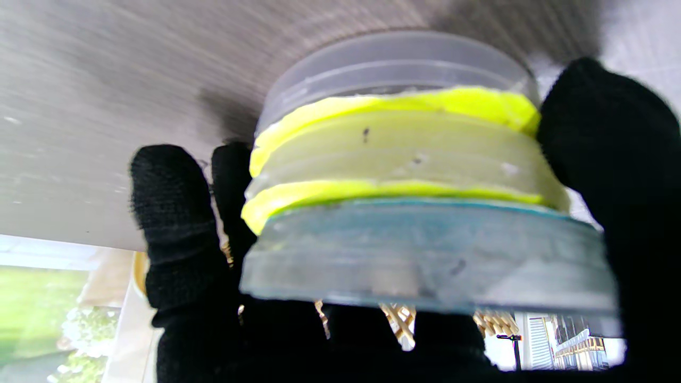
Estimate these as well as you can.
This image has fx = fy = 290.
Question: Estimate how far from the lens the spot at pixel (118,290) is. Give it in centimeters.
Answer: About 42.2 centimeters.

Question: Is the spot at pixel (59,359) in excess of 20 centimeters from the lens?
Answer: Yes

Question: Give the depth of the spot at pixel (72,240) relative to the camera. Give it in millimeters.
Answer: That's 381 millimeters.

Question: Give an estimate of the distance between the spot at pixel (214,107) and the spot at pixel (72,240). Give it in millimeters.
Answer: Around 447 millimeters.

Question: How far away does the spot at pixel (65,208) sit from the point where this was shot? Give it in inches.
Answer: Its depth is about 8.3 inches.

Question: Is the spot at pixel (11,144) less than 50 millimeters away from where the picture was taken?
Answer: No

